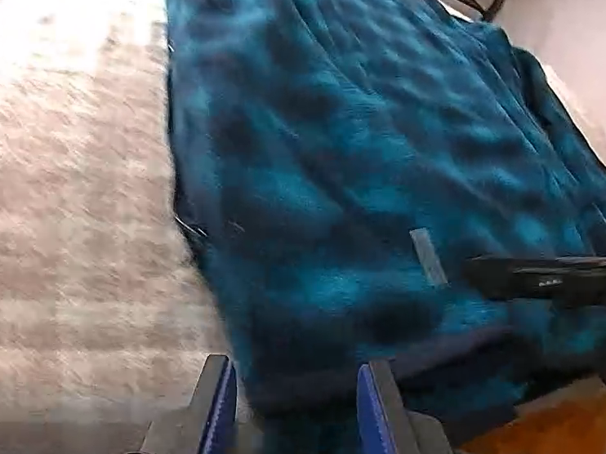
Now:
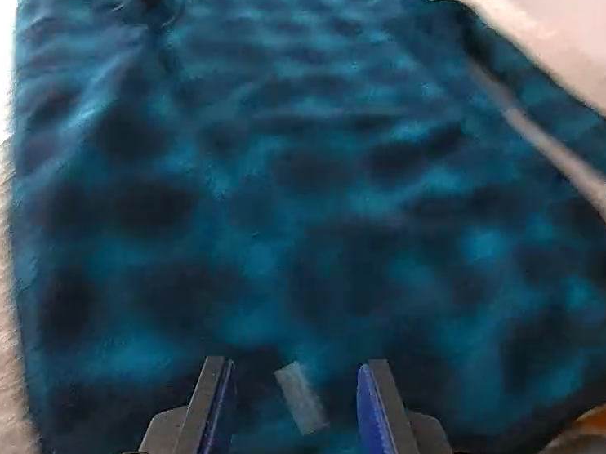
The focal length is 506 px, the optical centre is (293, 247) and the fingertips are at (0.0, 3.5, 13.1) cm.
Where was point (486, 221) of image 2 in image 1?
[534, 217]
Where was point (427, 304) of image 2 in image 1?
[492, 252]
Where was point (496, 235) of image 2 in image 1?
[541, 229]
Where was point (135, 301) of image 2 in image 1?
[292, 159]
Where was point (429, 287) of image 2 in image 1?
[494, 242]
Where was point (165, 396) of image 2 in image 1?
[317, 233]
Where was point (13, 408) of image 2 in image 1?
[150, 223]
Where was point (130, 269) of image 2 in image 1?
[286, 136]
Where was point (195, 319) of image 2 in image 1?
[337, 188]
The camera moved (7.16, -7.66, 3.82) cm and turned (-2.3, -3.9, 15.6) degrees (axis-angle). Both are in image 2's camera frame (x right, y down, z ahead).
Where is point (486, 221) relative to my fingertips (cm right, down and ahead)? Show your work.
In image 1: (534, 217)
Lens distortion: too large to triangulate
Estimated depth ≈ 31.3 cm
Right of the camera ≈ 12.6 cm
Down from the camera ≈ -1.7 cm
Offset = (right, down, depth) - fingertips = (12.6, -1.7, 31.3) - (0.0, 3.5, 13.1) = (12.6, -5.2, 18.2) cm
Between the fingers? no
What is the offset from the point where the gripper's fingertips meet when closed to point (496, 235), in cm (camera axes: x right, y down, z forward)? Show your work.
In image 1: (541, 229)
Lens distortion: too large to triangulate
Estimated depth ≈ 30.7 cm
Right of the camera ≈ 13.1 cm
Down from the camera ≈ -0.8 cm
Offset = (right, down, depth) - fingertips = (13.1, -0.8, 30.7) - (0.0, 3.5, 13.1) = (13.1, -4.3, 17.6) cm
Between the fingers? no
